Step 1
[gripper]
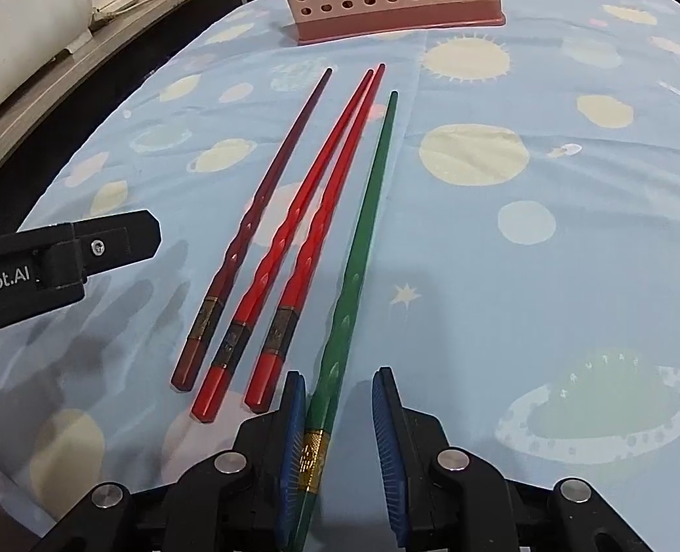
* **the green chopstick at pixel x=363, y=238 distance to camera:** 16.5cm.
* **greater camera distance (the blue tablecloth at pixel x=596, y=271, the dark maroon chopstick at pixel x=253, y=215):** The dark maroon chopstick.
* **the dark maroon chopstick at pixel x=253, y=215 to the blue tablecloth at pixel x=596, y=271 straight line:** 15.4cm.
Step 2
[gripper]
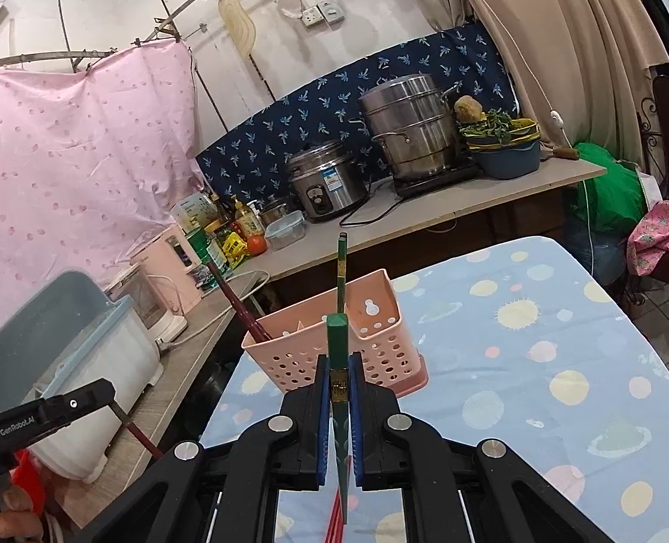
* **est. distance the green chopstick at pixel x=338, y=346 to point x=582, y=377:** 31.6cm.
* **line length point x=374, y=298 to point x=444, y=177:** 66.4cm.
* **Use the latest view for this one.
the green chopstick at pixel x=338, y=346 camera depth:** 10.0cm.
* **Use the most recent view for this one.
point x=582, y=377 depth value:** 23.6cm.
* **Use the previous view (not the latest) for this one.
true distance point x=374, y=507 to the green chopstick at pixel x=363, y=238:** 10.2cm.
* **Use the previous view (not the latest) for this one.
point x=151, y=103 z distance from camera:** 33.8cm.
